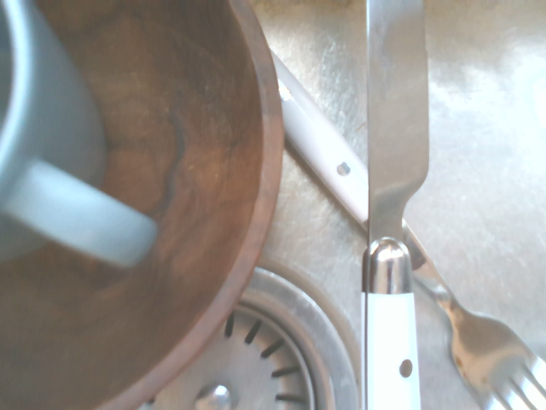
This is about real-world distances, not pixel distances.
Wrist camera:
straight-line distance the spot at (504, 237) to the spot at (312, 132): 8.2 cm.
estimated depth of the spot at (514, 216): 19.7 cm.
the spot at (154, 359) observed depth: 14.3 cm.
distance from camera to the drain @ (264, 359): 19.7 cm.
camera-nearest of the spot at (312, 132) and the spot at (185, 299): The spot at (185, 299).
